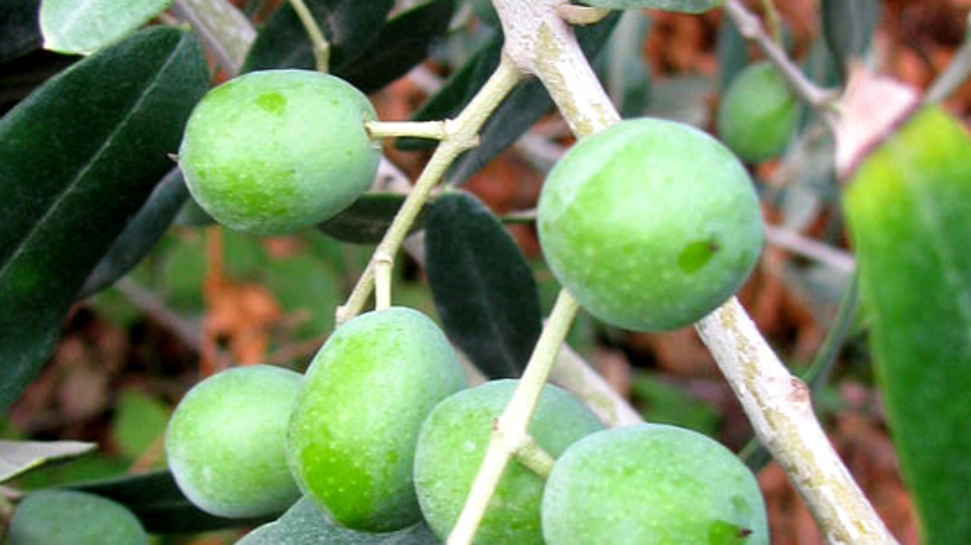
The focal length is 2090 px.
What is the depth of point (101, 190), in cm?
25.6
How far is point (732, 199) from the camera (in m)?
0.175
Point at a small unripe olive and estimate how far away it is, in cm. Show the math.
Location: (371, 415)
Endpoints: (337, 520), (403, 306)
Apparent size = √((403 − 337)² + (520 − 306)²) = 224 px
Actual size ≈ 2.1 cm
Distance from the camera = focal length × actual size / apparent size = 2090 × 2.1 / 224 = 19.6 cm
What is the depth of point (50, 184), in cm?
25.5
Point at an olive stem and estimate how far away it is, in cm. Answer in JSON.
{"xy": [496, 467], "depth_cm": 18.0}
